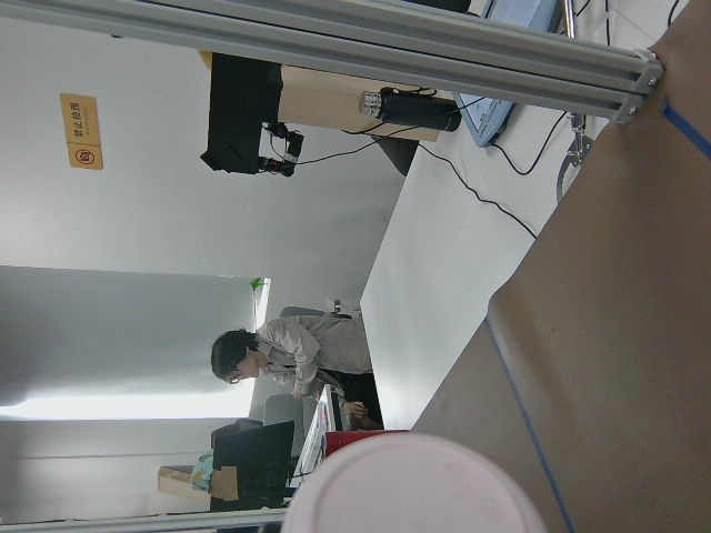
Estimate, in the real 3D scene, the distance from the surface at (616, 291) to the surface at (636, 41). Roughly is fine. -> 36 cm
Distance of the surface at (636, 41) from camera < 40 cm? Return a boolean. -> false
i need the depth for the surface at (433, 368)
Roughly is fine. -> 122 cm
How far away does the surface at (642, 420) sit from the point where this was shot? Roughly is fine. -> 51 cm
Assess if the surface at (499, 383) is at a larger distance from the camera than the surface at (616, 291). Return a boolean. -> true
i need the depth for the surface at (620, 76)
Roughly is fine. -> 50 cm
